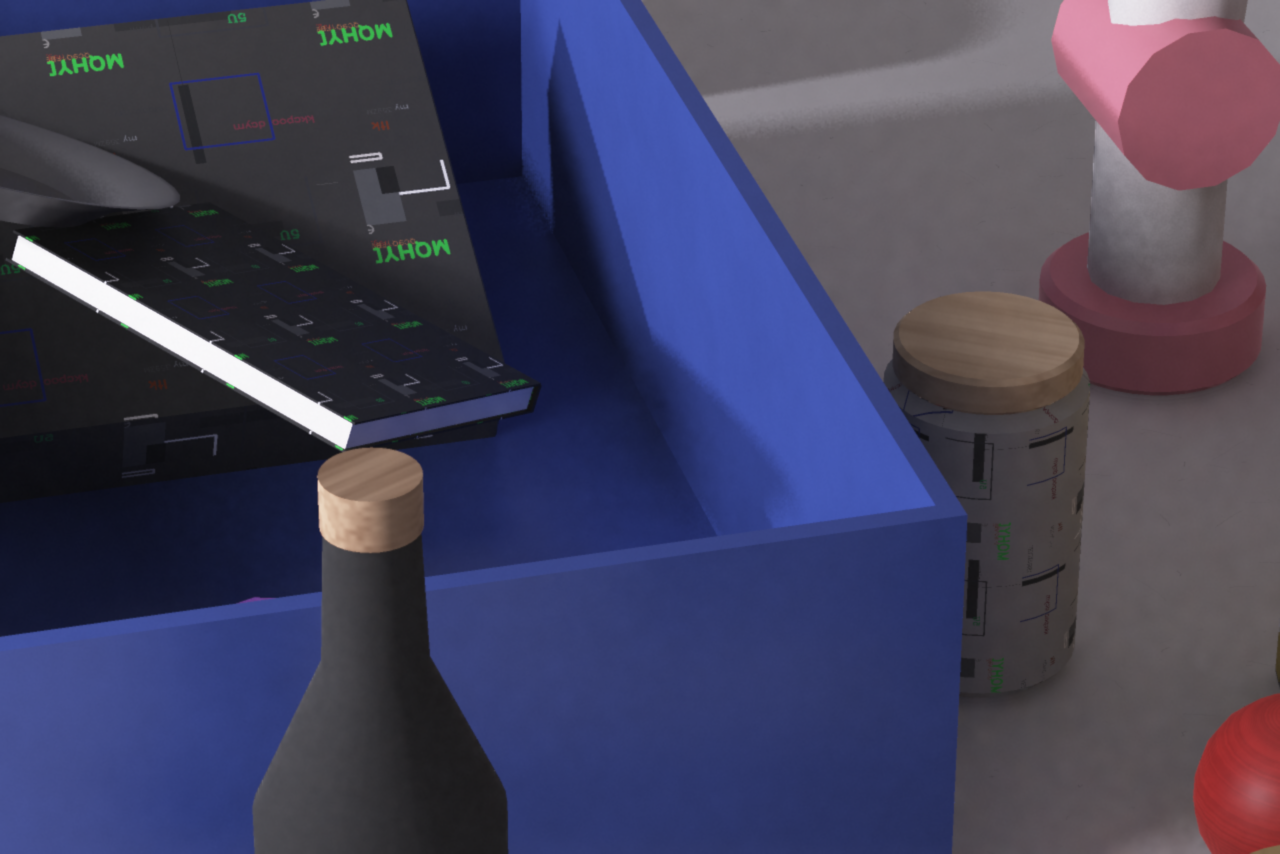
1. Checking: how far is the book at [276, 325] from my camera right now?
That's 181 cm.
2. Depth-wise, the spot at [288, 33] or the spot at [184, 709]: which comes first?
The spot at [184, 709] is the nearer one.
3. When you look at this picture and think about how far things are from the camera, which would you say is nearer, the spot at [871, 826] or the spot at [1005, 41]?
The spot at [871, 826].
